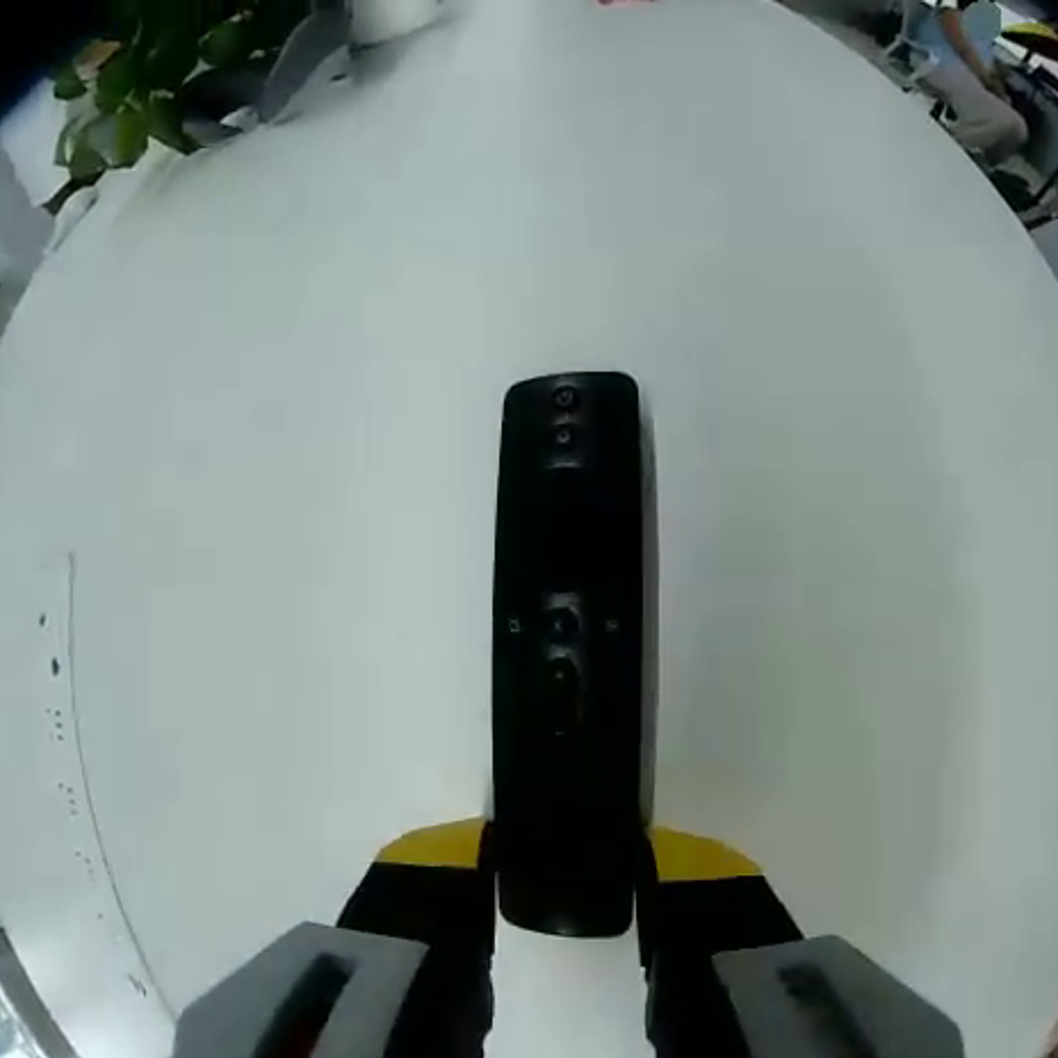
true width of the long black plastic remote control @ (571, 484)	4 centimetres
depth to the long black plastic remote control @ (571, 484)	12 centimetres
